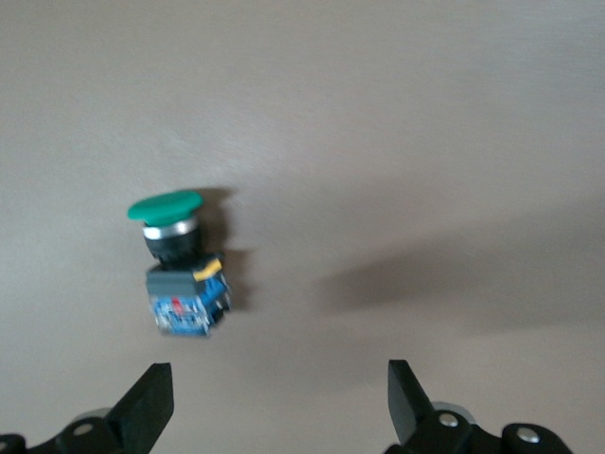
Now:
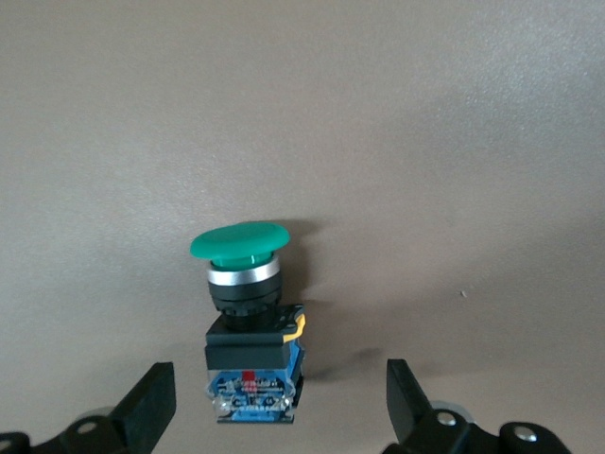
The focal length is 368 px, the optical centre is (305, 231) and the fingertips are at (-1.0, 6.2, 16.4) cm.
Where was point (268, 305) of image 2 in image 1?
[185, 253]
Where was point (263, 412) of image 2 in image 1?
[189, 329]
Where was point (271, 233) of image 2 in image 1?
[187, 199]
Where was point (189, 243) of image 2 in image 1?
[129, 208]
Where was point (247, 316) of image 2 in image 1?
[170, 261]
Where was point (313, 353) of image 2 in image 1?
[235, 289]
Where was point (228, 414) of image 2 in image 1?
[167, 330]
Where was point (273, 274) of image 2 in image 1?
[191, 230]
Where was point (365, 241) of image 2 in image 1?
[264, 204]
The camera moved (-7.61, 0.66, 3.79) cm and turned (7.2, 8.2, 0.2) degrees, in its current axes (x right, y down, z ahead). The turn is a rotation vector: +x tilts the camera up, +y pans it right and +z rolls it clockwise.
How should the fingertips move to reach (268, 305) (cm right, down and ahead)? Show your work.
Same point in image 1: (185, 253)
Lens distortion: small
With the camera's turn undone = (185, 253) rotated by (-7.2, -8.2, -0.2) degrees = (121, 303)
Parallax in x = 121 − 268 = -147 px
Pixels from centre = 121 − 305 = -184 px
Depth = (focal length × move right − pixels from centre × move ahead) / parallax = (368 × (-7.61) − (-184) × 3.79) / (-147) = (-2800.48 − (-697.36)) / (-147) = -2103.12 / (-147) = 14.3 cm
Right of the camera = (x − centre x) × depth / focal length = (268 − 305) × 14.3 / 368 = -1.4 cm
Down from the camera = (y − centre y) × depth / focal length = (305 − 231) × 14.3 / 368 = 2.9 cm
Offset = (right, down, depth) − fingertips = (-1.4, 2.9, 14.3) − (-1.0, 6.2, 16.4) = (-0.4, -3.3, -2.1) cm
Between the fingers? no
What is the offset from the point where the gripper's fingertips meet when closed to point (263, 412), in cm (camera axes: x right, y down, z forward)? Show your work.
Same point in image 1: (189, 329)
Lens distortion: small
With the camera's turn undone = (189, 329) rotated by (-7.2, -8.2, -0.2) degrees = (121, 389)
Parallax in x = 121 − 263 = -142 px
Pixels from centre = 121 − 305 = -184 px
Depth = (focal length × move right − pixels from centre × move ahead) / parallax = (368 × (-7.61) − (-184) × 3.79) / (-142) = (-2800.48 − (-697.36)) / (-142) = -2103.12 / (-142) = 14.8 cm
Right of the camera = (x − centre x) × depth / focal length = (263 − 305) × 14.8 / 368 = -1.7 cm
Down from the camera = (y − centre y) × depth / focal length = (412 − 231) × 14.8 / 368 = 7.3 cm
Offset = (right, down, depth) − fingertips = (-1.7, 7.3, 14.8) − (-1.0, 6.2, 16.4) = (-0.7, 1.1, -1.6) cm
Between the fingers? yes
